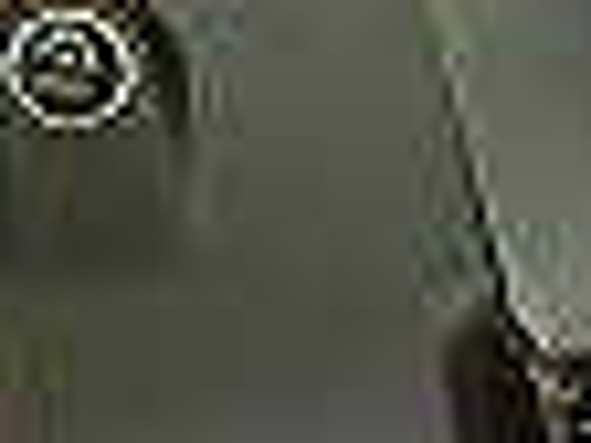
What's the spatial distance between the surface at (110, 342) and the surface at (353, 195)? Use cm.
about 12.5 centimeters
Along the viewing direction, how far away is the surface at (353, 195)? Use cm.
about 45.0 centimeters
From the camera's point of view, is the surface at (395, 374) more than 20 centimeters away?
yes
